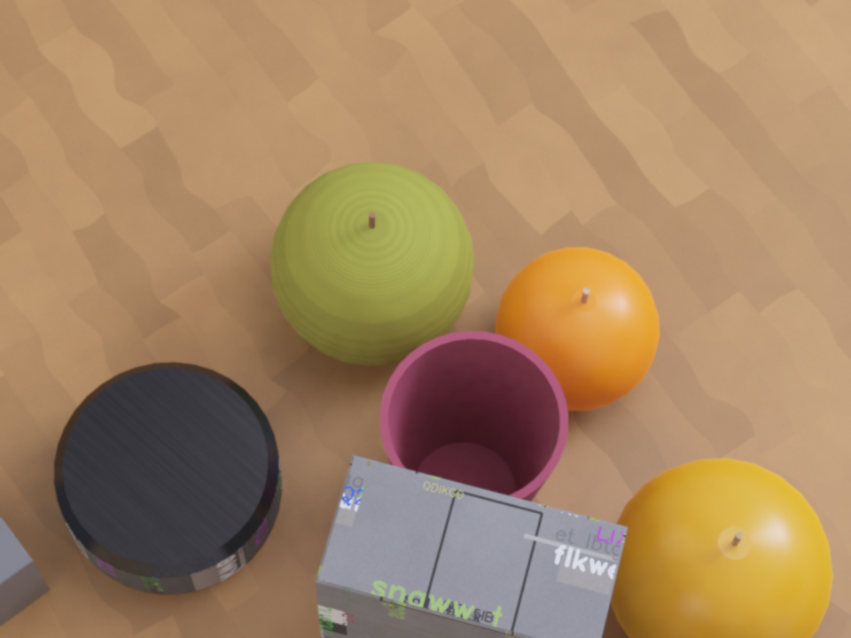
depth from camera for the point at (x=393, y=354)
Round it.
The point at (x=393, y=354) sits about 0.80 m away.
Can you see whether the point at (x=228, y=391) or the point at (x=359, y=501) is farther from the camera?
I'd go with the point at (x=228, y=391).
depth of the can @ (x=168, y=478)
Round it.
It's roughly 0.79 m from the lens.
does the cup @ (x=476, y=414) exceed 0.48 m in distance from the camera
yes
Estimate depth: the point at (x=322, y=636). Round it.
It's 0.69 m away.
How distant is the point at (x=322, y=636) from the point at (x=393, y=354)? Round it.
Looks like 0.14 m.
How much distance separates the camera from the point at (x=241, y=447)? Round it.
0.79 m from the camera.
